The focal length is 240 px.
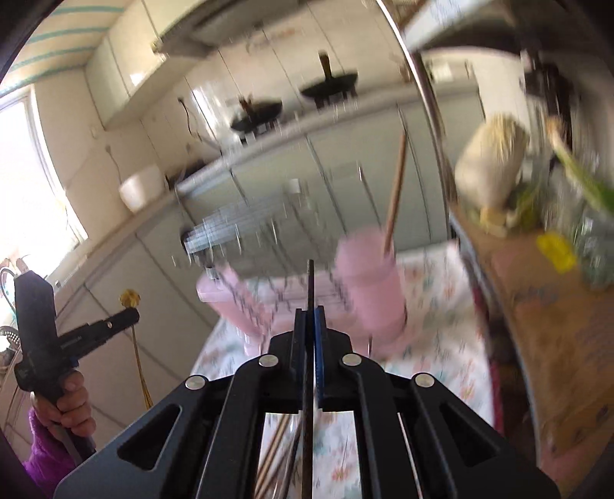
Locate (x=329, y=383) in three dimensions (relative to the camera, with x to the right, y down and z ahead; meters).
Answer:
(0.007, 0.043, 0.069)

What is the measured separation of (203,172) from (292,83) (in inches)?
31.48

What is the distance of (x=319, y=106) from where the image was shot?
3.507 feet

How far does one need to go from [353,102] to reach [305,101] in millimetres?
649

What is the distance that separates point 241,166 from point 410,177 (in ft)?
2.456

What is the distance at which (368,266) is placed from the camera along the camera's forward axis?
208mm

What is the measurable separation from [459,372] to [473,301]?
0.355 feet

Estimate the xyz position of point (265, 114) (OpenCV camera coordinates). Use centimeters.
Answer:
(-21.7, -71.1, 104.9)

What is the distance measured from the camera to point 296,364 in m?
0.078

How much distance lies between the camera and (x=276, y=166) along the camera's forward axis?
0.983m

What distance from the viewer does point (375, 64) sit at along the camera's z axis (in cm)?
102.8

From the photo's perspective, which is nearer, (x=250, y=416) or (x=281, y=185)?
(x=250, y=416)

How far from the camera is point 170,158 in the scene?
5.286ft

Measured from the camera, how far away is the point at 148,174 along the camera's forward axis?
3.806 ft

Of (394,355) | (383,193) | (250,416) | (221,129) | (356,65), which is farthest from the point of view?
(221,129)

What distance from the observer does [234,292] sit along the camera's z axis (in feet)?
1.044

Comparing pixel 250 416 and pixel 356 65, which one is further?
pixel 356 65

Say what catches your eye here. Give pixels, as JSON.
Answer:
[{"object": "thin dark stick", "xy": [310, 284]}]
